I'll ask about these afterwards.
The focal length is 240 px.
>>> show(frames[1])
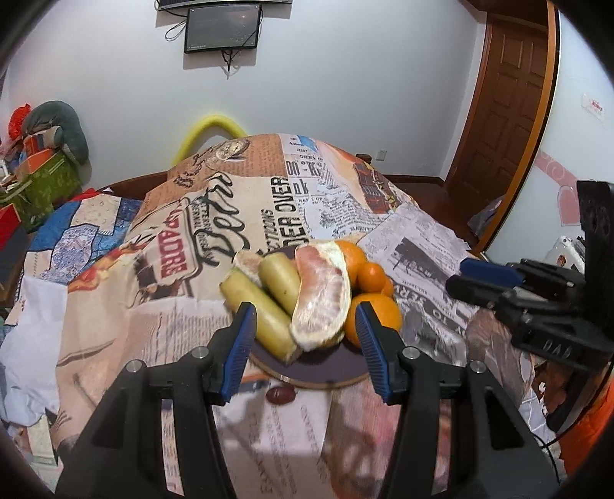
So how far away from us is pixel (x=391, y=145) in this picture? About 1723 mm
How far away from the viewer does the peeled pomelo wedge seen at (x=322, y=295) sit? About 216 mm
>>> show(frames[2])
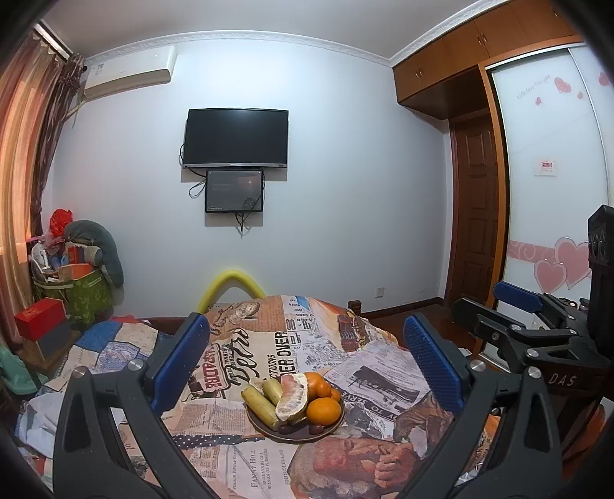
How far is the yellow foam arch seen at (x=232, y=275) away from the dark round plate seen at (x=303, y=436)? About 1394 mm
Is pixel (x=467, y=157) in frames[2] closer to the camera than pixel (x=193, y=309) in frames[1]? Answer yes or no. No
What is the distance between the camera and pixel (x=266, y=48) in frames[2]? About 1420 mm
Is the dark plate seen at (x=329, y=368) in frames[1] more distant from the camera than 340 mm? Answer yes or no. No
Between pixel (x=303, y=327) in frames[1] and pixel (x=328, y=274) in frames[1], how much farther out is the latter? About 33 mm
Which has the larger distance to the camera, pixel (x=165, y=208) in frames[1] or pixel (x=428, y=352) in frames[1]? Pixel (x=165, y=208) in frames[1]
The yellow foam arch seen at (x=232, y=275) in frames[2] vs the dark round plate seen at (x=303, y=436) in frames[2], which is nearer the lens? The dark round plate
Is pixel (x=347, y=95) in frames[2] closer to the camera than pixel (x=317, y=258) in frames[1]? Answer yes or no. No
